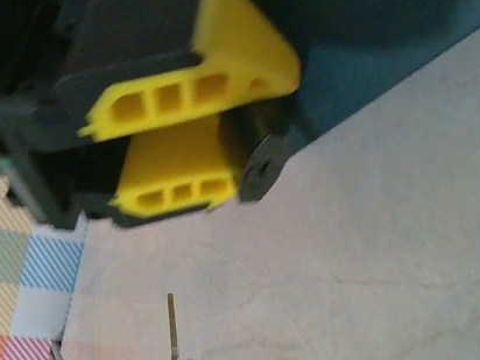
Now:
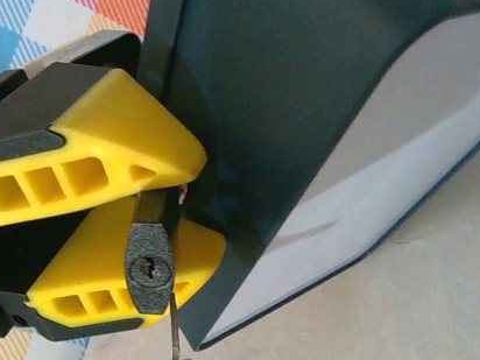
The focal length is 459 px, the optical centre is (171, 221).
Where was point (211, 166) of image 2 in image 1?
moved
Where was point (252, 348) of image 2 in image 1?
[219, 261]
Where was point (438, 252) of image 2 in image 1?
[374, 141]
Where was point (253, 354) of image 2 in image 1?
[221, 266]
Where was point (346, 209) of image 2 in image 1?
hidden
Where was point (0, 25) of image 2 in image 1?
out of view
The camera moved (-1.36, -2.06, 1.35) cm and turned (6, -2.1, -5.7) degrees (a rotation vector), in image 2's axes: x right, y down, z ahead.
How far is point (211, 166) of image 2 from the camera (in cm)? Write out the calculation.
Same point in image 1: it moved, so can't triangulate
Depth by eye ≈ 13.6 cm
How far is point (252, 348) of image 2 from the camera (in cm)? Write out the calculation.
Same point in image 1: (219, 261)
Lens distortion: small
Without the rotation = (219, 261) rotated by (-6, 2.1, 5.7) degrees = (230, 316)
Parallax in y = 316 − 348 = -32 px
Pixels from centre = 316 − 221 = 95 px
Depth = (focal length × move down − pixels from centre × move ahead) ÷ parallax = (459 × (-2.06) − 95 × 1.35) ÷ (-32) = (-945.54 − 128.25) ÷ (-32) = -1073.79 ÷ (-32) = 33.6 cm
